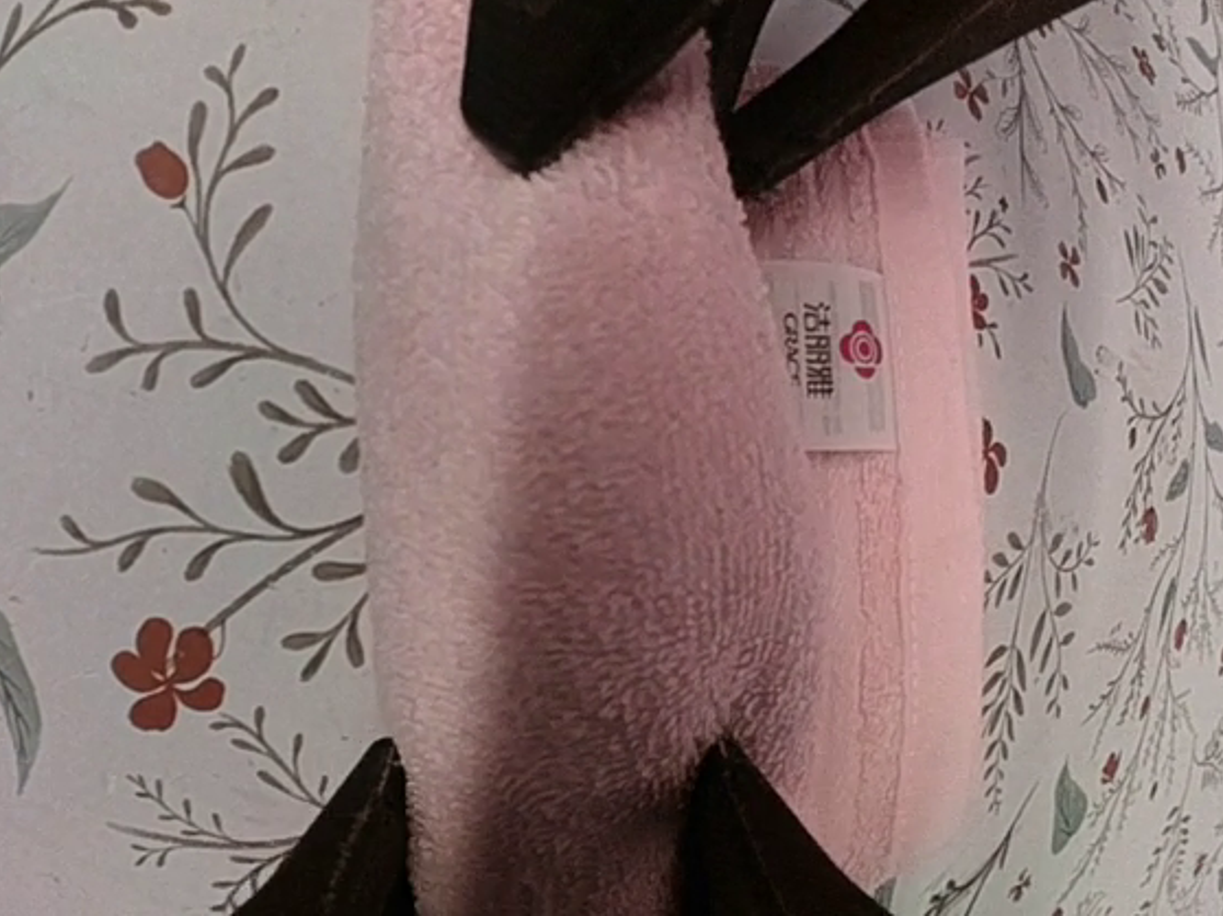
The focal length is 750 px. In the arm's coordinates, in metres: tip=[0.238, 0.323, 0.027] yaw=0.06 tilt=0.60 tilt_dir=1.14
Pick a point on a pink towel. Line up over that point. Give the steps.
Pink towel: pixel (621, 575)
Going straight down, the gripper lands at: (550, 767)
Gap right in the picture ≈ 0.004 m
Gap up in the picture ≈ 0.030 m
Picture right, in the arm's axes = (cos(yaw), sin(yaw)) = (cos(0.06), sin(0.06)) = (0.998, 0.060)
Picture up, in the arm's axes = (-sin(yaw), cos(yaw)) = (-0.060, 0.998)
Move = gap right · picture right + gap up · picture up = 0.004 · (0.998, 0.060) + 0.030 · (-0.060, 0.998) = (0.002, 0.030) m
Goal = tip + move = (0.238, 0.323) + (0.002, 0.030) = (0.240, 0.353) m
Length of the move = √(0.002² + 0.030²) = 0.030 m
Lined up already (within 0.02 m)? 0.030 ≥ 0.02, so no
